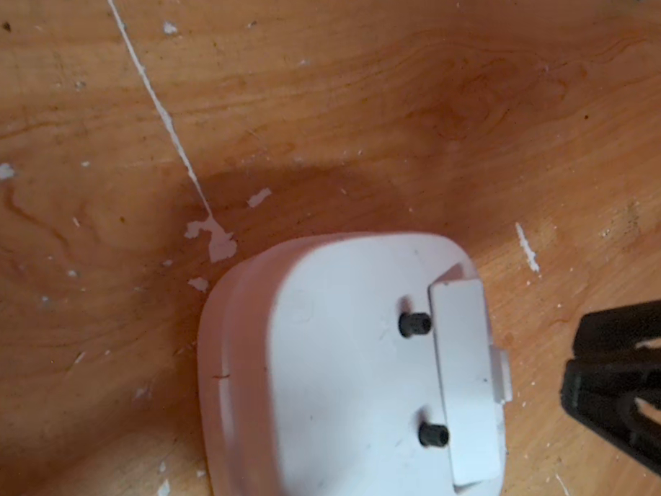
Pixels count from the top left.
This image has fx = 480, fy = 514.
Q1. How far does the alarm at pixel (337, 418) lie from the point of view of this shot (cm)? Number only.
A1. 11.6

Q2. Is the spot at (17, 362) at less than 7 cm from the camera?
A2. Nope.

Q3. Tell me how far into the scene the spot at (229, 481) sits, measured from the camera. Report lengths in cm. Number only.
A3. 11.7

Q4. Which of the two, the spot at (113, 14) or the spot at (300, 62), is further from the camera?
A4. spot at (300, 62)

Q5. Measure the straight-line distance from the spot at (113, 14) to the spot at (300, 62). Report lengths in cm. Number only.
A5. 6.4

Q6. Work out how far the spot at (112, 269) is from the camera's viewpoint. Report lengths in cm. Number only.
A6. 12.3

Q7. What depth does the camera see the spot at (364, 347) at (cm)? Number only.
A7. 12.5

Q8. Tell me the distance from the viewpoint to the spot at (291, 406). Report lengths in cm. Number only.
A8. 10.9

